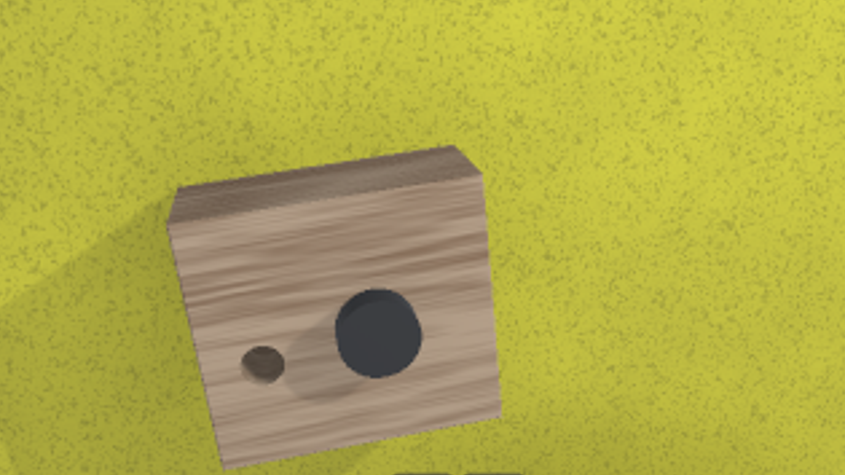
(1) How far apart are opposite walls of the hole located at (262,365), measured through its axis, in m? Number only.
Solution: 0.010
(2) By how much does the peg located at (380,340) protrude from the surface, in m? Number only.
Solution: 0.007
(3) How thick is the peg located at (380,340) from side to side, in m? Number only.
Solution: 0.019
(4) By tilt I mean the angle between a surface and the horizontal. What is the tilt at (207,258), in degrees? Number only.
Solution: 0
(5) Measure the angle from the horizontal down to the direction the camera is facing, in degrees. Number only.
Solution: 67
